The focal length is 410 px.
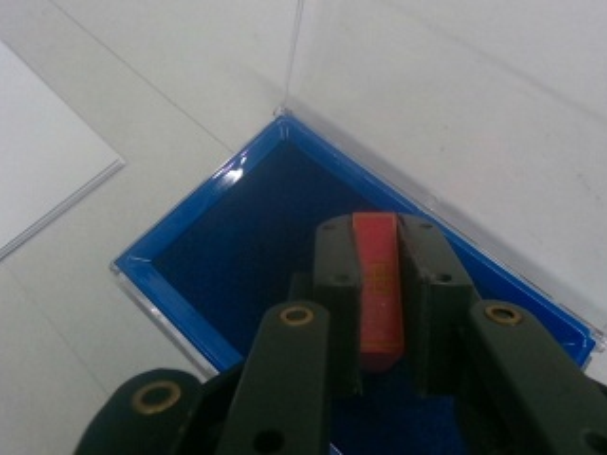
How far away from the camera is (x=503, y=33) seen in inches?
7.49

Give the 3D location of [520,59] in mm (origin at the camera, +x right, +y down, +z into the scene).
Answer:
(101, -78, 183)

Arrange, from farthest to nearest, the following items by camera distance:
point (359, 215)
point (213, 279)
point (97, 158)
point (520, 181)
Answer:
point (97, 158), point (520, 181), point (213, 279), point (359, 215)

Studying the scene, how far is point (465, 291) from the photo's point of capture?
74 mm

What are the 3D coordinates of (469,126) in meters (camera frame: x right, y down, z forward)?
(0.071, -0.043, 0.169)

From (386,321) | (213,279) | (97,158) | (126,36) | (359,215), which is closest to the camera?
(386,321)

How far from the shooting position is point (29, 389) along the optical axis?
0.465 ft

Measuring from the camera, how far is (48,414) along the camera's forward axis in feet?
0.452

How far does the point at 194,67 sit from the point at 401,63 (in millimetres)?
96

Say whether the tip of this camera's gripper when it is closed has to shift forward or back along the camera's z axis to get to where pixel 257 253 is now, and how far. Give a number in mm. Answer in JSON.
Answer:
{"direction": "forward", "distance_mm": 27}

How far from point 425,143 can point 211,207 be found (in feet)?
0.296

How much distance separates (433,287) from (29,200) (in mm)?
165

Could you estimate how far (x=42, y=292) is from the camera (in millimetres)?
156

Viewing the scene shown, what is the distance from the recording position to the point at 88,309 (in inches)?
5.96

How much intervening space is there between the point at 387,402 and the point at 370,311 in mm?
39

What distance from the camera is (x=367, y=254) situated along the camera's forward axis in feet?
0.333

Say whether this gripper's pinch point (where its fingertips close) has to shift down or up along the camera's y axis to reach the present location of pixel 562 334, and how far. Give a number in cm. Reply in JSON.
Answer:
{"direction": "down", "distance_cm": 2.3}

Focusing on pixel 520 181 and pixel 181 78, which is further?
pixel 181 78

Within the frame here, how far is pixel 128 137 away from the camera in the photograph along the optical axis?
0.599ft

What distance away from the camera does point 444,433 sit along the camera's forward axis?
111 millimetres

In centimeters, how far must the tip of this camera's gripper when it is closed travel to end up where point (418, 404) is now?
4.4

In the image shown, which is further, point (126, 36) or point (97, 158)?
point (126, 36)

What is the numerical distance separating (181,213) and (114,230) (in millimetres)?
37

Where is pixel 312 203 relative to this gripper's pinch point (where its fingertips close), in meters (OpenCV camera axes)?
(-0.015, -0.017, 0.033)

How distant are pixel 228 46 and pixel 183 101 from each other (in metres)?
0.038

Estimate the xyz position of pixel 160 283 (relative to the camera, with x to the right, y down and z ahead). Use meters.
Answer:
(-0.046, 0.018, 0.136)

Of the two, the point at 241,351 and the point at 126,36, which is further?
the point at 126,36
